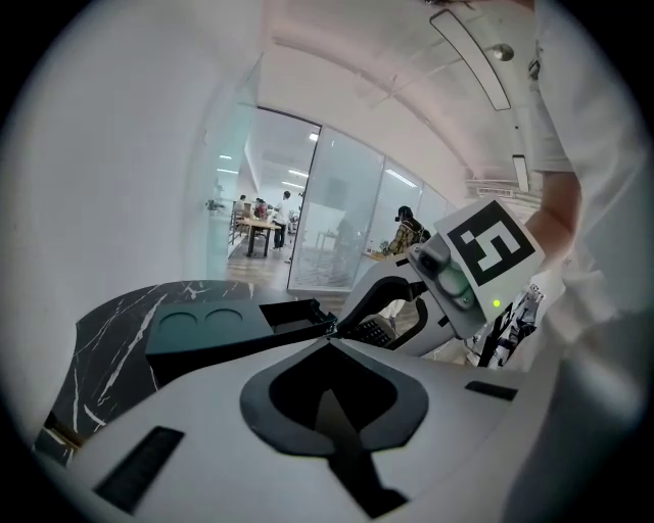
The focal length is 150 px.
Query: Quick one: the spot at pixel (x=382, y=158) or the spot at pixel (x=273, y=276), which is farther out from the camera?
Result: The spot at pixel (x=273, y=276) is the more distant one.
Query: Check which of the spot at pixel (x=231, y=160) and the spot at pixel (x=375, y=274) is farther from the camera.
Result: The spot at pixel (x=231, y=160).
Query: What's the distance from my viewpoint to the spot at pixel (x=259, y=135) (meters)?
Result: Estimated at 1.79 m.
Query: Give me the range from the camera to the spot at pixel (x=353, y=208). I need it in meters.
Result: Roughly 2.23 m from the viewpoint.
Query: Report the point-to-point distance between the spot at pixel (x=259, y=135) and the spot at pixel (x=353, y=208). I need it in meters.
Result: Estimated: 1.84 m.
